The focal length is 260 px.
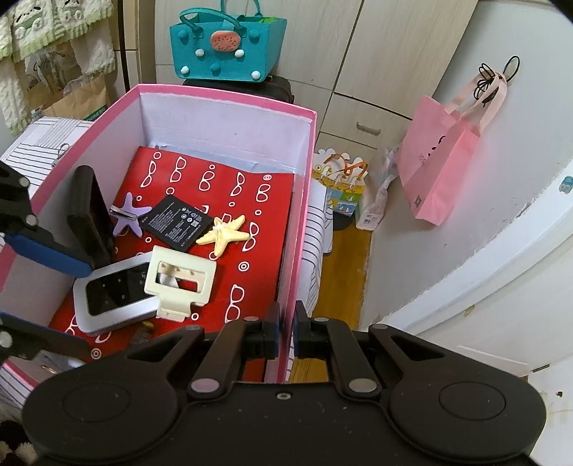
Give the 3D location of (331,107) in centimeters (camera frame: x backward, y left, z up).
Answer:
(-92.3, -18.8, 54.7)

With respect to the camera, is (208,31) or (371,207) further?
(371,207)

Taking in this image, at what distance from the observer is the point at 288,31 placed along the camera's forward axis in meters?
0.69

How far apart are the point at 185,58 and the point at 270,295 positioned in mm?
819

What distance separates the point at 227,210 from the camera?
0.939 ft

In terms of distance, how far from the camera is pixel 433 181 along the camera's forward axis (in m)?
0.56

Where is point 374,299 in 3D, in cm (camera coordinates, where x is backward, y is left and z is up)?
(-95.3, -34.2, -19.3)

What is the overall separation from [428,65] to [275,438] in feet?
3.50

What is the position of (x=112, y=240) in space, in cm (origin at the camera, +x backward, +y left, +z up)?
(-23.7, 17.7, 0.8)

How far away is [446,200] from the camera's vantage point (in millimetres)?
568

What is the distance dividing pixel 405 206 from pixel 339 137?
400 millimetres

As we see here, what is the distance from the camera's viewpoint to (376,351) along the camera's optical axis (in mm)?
79

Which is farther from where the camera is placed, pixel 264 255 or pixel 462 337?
pixel 462 337

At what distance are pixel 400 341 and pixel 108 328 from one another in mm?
212

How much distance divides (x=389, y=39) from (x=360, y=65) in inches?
6.03

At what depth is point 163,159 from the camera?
0.29m

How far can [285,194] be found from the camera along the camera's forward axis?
0.956ft

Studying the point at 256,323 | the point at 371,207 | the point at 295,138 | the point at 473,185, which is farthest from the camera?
the point at 371,207

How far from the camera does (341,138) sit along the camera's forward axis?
104.0cm

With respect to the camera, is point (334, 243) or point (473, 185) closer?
point (473, 185)

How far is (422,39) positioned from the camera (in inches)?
23.62

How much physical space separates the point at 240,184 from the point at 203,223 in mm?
74

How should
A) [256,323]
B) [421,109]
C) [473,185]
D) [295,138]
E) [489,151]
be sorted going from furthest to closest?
1. [421,109]
2. [473,185]
3. [489,151]
4. [295,138]
5. [256,323]
